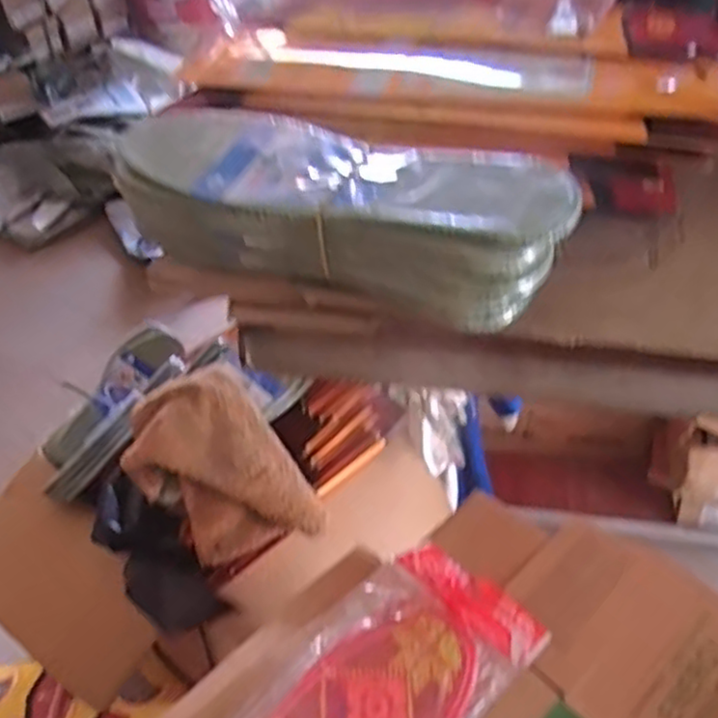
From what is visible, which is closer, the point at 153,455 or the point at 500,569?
the point at 500,569

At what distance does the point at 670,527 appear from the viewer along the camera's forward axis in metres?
0.993

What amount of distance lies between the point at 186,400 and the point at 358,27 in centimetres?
39.8

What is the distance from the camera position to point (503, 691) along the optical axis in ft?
1.418

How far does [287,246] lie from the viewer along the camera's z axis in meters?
0.324

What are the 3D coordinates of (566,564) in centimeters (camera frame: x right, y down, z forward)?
(15.3, 15.2, 52.9)

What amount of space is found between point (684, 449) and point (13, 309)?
1.407 meters

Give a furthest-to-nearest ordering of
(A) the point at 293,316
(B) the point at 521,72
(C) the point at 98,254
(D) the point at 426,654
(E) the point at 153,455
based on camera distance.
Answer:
(C) the point at 98,254
(E) the point at 153,455
(D) the point at 426,654
(B) the point at 521,72
(A) the point at 293,316

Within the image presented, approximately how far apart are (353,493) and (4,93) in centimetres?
178.3

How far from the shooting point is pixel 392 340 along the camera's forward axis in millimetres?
332

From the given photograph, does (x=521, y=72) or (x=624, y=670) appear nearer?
(x=521, y=72)

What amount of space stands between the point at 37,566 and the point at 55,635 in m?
0.086

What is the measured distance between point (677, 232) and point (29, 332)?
1.466 m

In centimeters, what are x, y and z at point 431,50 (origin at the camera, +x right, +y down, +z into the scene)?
(4.3, -18.3, 42.4)

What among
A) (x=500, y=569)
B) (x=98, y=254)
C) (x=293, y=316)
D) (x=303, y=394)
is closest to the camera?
(x=293, y=316)

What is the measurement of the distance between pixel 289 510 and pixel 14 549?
366 mm

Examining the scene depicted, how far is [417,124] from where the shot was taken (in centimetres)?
37.5

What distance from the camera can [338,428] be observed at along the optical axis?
2.725 feet

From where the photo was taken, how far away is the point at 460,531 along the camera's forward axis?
21.59 inches

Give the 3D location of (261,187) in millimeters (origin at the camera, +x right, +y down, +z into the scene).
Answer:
(-44, -78, 323)

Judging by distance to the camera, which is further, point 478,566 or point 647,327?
point 478,566

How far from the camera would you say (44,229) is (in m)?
1.799

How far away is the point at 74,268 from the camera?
5.549ft
